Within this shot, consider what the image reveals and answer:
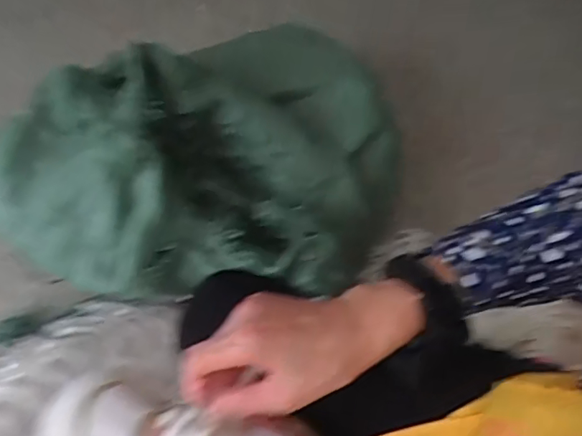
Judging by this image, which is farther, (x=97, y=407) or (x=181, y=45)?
(x=181, y=45)

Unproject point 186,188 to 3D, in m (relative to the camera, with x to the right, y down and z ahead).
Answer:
(-0.153, -0.043, 0.736)

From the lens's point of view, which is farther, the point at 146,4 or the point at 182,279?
the point at 146,4

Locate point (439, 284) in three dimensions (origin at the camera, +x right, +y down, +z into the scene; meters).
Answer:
(0.104, 0.047, 0.366)

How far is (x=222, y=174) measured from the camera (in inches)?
31.26

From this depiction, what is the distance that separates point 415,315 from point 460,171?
0.741 meters

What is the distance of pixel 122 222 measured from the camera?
2.310 feet

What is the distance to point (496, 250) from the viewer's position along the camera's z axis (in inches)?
14.58

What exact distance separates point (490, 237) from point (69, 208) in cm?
55.1

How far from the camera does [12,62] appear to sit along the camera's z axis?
48.11 inches

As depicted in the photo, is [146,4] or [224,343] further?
[146,4]

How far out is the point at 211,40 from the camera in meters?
1.362

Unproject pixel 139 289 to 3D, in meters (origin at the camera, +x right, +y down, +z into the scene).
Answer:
(-0.220, 0.104, 0.731)

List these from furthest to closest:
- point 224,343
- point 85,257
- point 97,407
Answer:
1. point 85,257
2. point 97,407
3. point 224,343

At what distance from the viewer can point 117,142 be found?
665mm

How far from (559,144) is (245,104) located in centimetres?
70.8

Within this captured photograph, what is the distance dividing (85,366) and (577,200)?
0.622 meters

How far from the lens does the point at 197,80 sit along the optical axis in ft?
2.595

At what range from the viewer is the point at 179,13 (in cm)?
125.9

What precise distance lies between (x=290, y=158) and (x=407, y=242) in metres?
0.270

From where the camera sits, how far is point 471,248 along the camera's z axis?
37.2 centimetres

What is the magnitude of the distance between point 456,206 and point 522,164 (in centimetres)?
15.5

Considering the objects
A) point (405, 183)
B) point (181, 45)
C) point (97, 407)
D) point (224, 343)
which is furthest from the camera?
point (181, 45)
